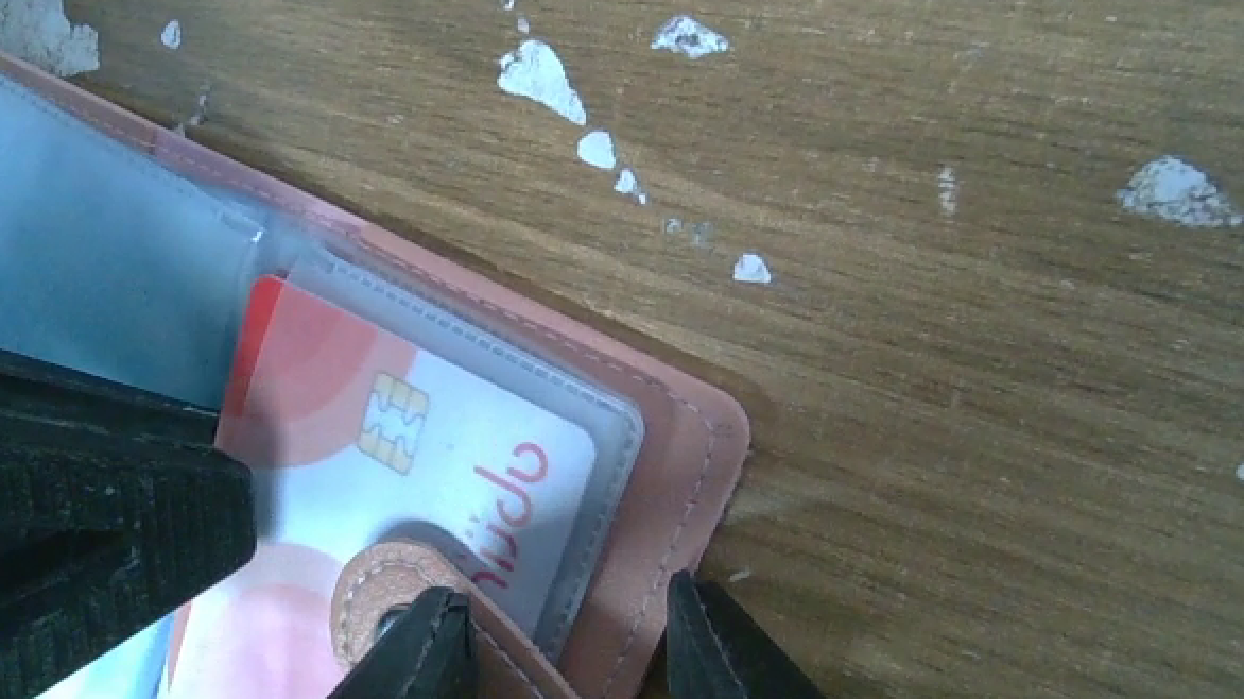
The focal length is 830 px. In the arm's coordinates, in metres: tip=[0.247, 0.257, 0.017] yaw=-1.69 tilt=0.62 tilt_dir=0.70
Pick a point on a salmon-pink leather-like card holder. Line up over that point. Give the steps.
Salmon-pink leather-like card holder: at (591, 506)
Spot straight below the gripper: (572, 631)
Error right in the picture ≈ 0.003 m
Error up in the picture ≈ 0.014 m
Picture right, in the arm's axes = (cos(yaw), sin(yaw)) = (cos(-1.69), sin(-1.69)) = (-0.119, -0.993)
Picture up, in the arm's axes = (-sin(yaw), cos(yaw)) = (0.993, -0.119)
Move = error right * picture right + error up * picture up = 0.003 * (-0.119, -0.993) + 0.014 * (0.993, -0.119) = (0.014, -0.005) m
Target = tip + move = (0.247, 0.257) + (0.014, -0.005) = (0.261, 0.252) m
Distance to move = sqrt(0.014^2 + (-0.005)^2) = 0.015 m
Lined up already (within 0.02 m)? 0.015 < 0.02, so yes
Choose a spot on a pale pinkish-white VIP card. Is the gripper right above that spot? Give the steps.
Pale pinkish-white VIP card: at (368, 438)
Spot straight below the gripper: (572, 631)
Error right in the picture ≈ -0.028 m
Error up in the picture ≈ 0.021 m
Picture right, in the arm's axes = (cos(yaw), sin(yaw)) = (cos(-1.69), sin(-1.69)) = (-0.119, -0.993)
Picture up, in the arm's axes = (-sin(yaw), cos(yaw)) = (0.993, -0.119)
Move = error right * picture right + error up * picture up = -0.028 * (-0.119, -0.993) + 0.021 * (0.993, -0.119) = (0.024, 0.025) m
Target = tip + move = (0.247, 0.257) + (0.024, 0.025) = (0.271, 0.282) m
Distance to move = sqrt(0.024^2 + 0.025^2) = 0.035 m
Lined up (within 0.02 m)? 0.035 >= 0.02, so no
